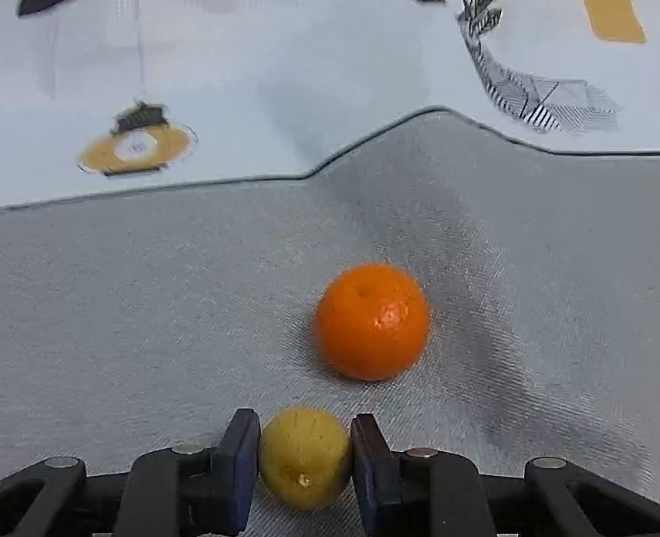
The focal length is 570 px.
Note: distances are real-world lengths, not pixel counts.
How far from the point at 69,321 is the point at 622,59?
41.2 cm

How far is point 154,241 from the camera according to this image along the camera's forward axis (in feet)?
0.787

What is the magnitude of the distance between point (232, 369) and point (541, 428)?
0.340 ft

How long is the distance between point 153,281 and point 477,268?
4.96 inches

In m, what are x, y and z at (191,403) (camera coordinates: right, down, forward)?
(-0.045, 0.044, 0.181)

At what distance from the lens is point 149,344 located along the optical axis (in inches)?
7.79

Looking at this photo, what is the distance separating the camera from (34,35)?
1.142ft

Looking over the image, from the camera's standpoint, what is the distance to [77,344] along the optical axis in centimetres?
19.7

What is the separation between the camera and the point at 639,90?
0.368 metres

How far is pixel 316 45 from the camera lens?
13.94 inches

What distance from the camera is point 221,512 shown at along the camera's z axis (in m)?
0.091

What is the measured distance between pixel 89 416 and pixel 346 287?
0.095m

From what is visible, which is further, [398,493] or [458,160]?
[458,160]

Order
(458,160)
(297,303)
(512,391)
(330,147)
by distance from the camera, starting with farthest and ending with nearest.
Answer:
(330,147), (458,160), (297,303), (512,391)

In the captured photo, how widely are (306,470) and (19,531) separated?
2.66 inches

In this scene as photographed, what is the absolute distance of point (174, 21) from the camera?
14.29 inches

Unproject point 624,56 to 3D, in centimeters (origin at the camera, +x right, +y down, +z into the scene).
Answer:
(22.9, -16.5, 38.5)

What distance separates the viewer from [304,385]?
187mm

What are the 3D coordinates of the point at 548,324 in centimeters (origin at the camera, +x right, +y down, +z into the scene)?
(7.9, 2.0, 19.8)

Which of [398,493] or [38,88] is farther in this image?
[38,88]

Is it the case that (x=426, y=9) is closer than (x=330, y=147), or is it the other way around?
(x=330, y=147)

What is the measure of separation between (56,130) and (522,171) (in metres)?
0.261

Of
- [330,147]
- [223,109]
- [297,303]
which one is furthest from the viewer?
[223,109]
